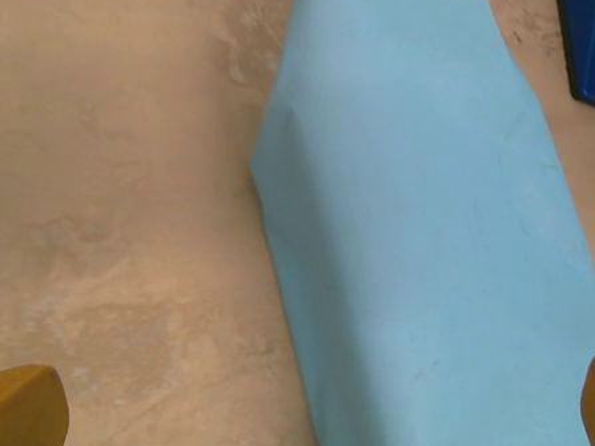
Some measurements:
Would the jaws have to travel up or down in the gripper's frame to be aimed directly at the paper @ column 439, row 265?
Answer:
Down
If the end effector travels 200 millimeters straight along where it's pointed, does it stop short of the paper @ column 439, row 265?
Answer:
No
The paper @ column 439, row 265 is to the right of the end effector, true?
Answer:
Yes
